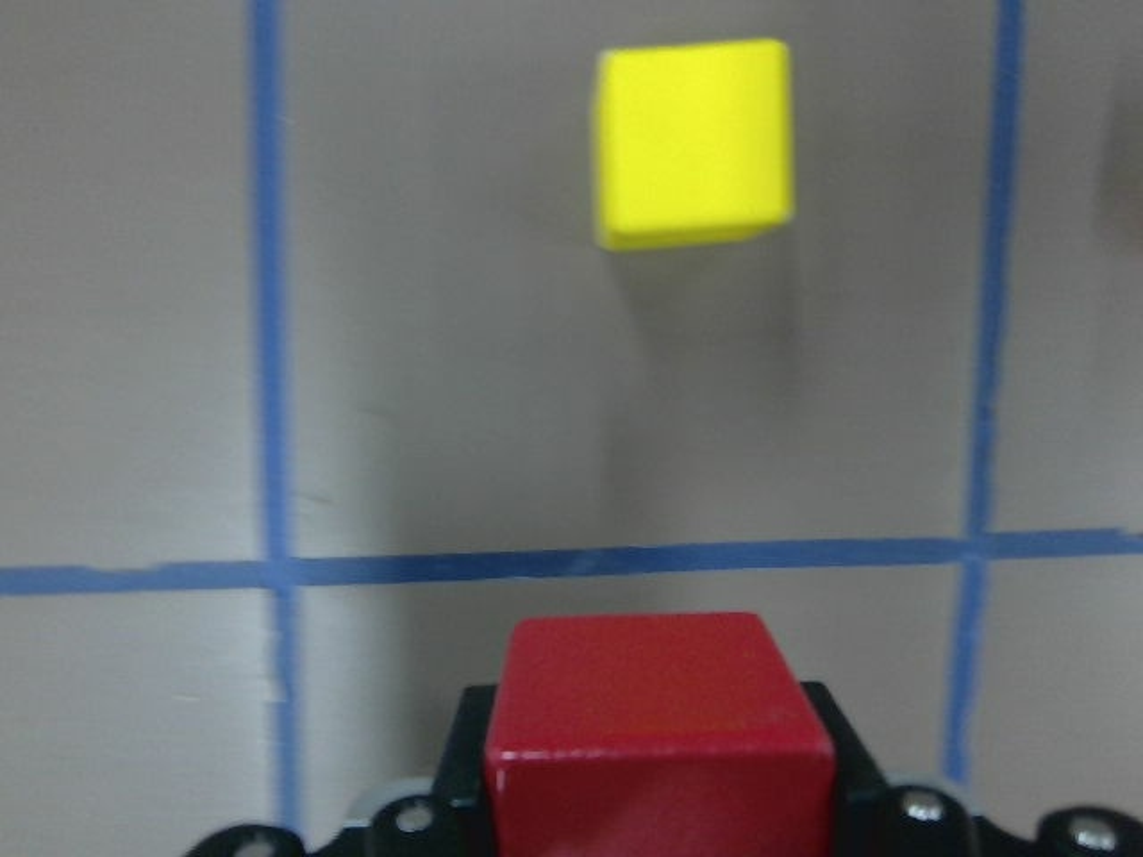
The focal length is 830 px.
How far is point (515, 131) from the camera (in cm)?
27.2
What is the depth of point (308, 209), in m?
0.272
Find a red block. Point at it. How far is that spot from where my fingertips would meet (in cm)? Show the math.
Where the fingertips would meet: at (640, 728), depth ≈ 16.0 cm
Red block: at (652, 736), depth ≈ 11.5 cm
Ahead = object depth − fingertip depth = 11.5 − 16.0 = -4.5 cm
Right of the fingertips ≈ -0.2 cm
Down from the fingertips ≈ -1.5 cm
Distance = √(ahead² + right² + down²) = √((-4.5)² + (-0.2)² + (-1.5)²) = 4.7 cm
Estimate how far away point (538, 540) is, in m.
0.287
